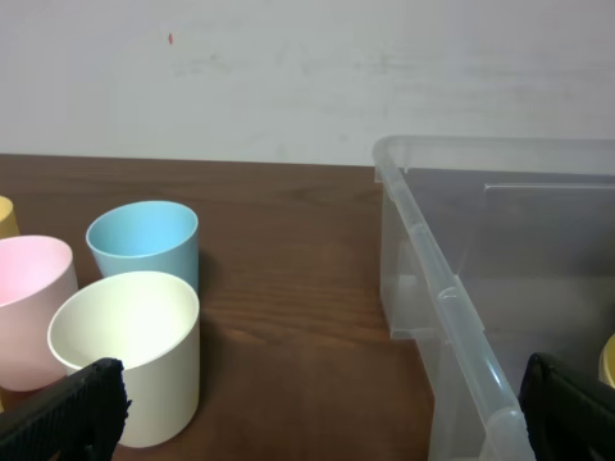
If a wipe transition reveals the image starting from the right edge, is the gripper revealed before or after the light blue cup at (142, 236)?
before
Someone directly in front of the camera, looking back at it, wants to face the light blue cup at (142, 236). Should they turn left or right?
right
